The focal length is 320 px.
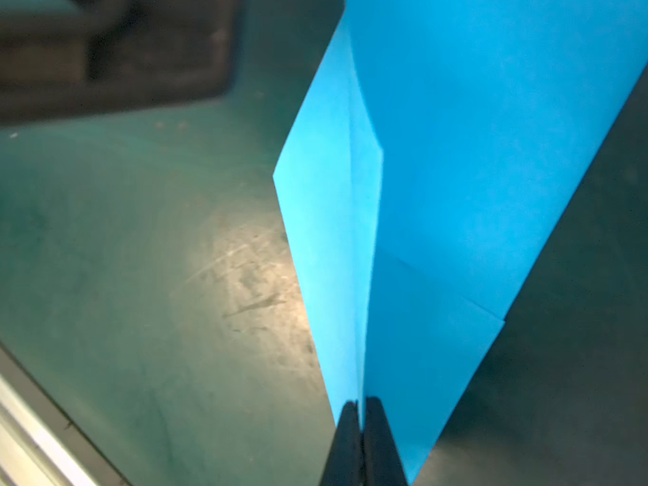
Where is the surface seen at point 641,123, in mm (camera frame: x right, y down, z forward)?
(97, -34, 89)

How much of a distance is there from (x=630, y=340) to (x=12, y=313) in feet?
0.941

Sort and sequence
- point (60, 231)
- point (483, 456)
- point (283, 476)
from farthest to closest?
point (60, 231) → point (283, 476) → point (483, 456)

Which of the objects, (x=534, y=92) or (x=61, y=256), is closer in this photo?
(x=534, y=92)

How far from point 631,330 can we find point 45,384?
10.53 inches

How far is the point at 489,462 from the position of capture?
0.109 m

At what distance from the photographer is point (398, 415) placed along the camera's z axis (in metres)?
0.112

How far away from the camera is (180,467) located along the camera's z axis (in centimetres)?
15.8

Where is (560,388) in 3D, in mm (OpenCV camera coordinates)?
(79, 45, 100)

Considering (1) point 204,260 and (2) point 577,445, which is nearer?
(2) point 577,445

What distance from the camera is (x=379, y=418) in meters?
0.082

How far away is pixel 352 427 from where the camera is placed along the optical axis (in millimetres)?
80

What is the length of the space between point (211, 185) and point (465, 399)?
0.130 meters

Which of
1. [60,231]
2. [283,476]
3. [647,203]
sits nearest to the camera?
[647,203]

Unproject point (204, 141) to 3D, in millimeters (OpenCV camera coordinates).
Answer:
(-51, -42, 145)

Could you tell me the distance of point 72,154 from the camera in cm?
17.3

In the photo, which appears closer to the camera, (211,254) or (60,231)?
(211,254)

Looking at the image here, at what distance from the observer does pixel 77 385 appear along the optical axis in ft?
0.589

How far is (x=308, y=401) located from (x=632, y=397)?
0.365 ft

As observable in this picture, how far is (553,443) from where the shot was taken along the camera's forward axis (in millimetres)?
102

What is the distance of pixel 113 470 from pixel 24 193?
0.471ft

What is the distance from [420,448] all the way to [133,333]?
139 mm

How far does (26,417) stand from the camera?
0.633 ft
